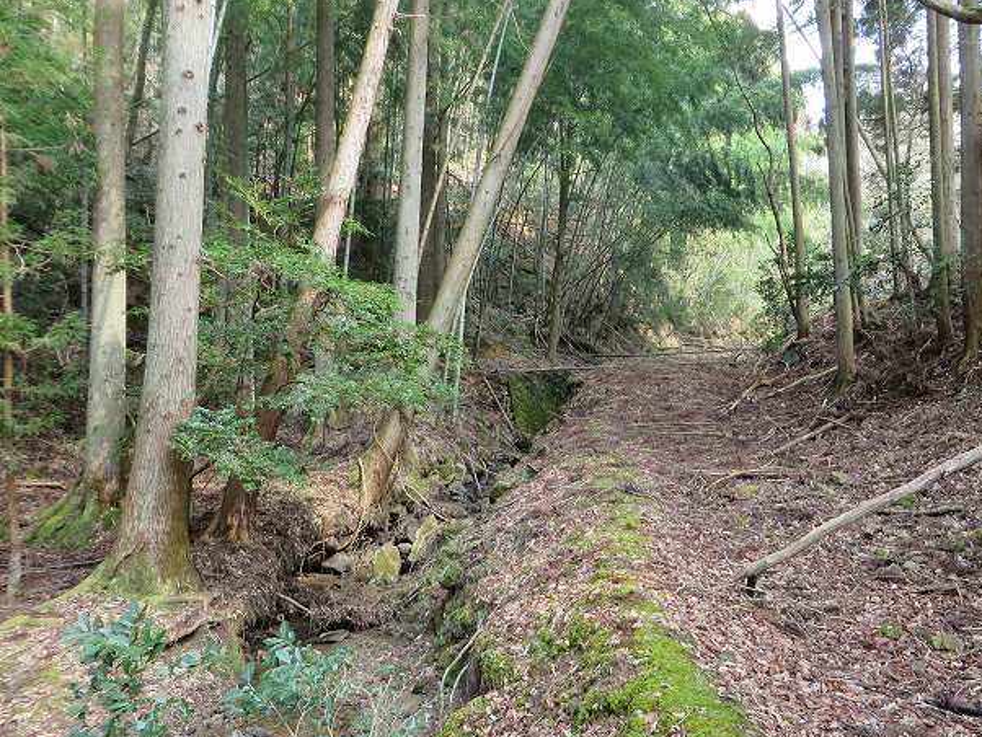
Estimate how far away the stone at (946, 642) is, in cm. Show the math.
Edges: (926, 640), (962, 642)
Actual size: about 20.1 cm
Size in the image = sqrt((962 - 926)^2 + (642 - 640)^2) = 36 px
Focal length: about 730 px
Distance from the camera = focal length * actual size / size in the image = 730 * 20.1 / 36 = 407.6 cm
